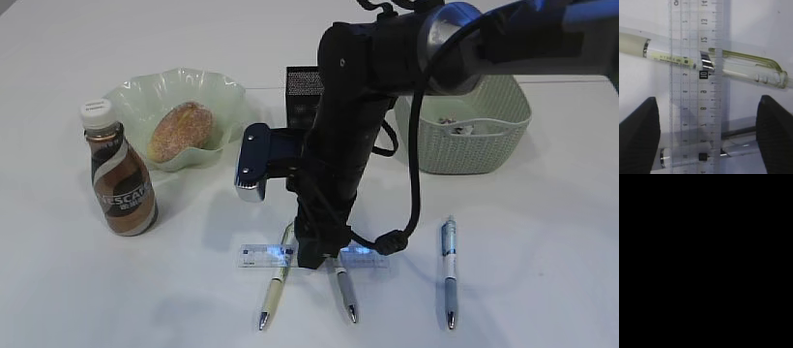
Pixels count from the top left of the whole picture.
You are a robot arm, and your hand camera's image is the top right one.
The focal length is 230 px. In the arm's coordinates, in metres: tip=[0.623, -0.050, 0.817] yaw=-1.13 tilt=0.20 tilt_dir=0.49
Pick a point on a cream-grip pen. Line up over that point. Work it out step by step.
Cream-grip pen: at (653, 52)
Spot straight below the gripper: (706, 94)
Error right in the image: about -0.031 m
Error up in the image: about 0.024 m
Image right, in the arm's axes = (cos(yaw), sin(yaw)) = (cos(-1.13), sin(-1.13)) = (0.427, -0.904)
Image up, in the arm's axes = (-sin(yaw), cos(yaw)) = (0.904, 0.427)
Move = error right * image right + error up * image up = -0.031 * (0.427, -0.904) + 0.024 * (0.904, 0.427) = (0.008, 0.038) m
New position = tip + move = (0.623, -0.050) + (0.008, 0.038) = (0.631, -0.012) m
Distance to move = sqrt(0.008^2 + 0.038^2) = 0.039 m
Already lined up (within 0.02 m)? 0.039 >= 0.02, so no
